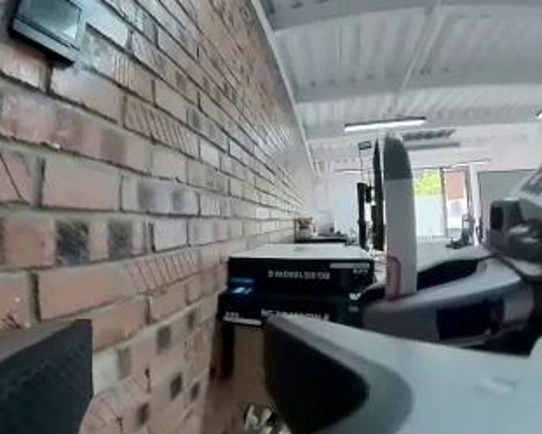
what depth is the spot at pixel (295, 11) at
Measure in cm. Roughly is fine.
185 cm

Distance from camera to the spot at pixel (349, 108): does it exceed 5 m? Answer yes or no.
no

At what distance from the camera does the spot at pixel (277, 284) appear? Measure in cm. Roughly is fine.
68 cm

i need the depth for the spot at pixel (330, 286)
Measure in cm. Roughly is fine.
65 cm

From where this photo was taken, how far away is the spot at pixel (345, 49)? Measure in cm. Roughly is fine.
251 cm

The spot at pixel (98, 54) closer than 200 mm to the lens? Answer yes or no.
no

